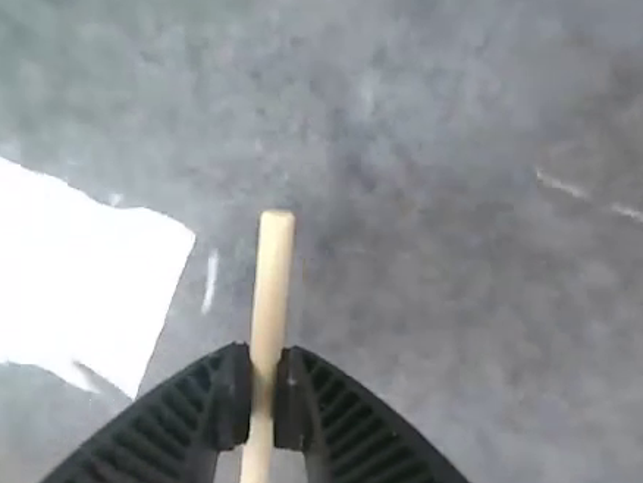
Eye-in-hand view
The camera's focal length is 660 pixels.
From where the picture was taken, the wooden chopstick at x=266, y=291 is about 0.13 meters away.
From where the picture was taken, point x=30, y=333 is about 0.14 meters away.
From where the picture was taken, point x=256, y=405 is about 0.13 meters away.
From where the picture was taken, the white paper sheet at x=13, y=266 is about 0.14 meters away.
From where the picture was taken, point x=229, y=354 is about 0.13 meters away.
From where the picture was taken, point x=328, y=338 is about 0.15 meters away.
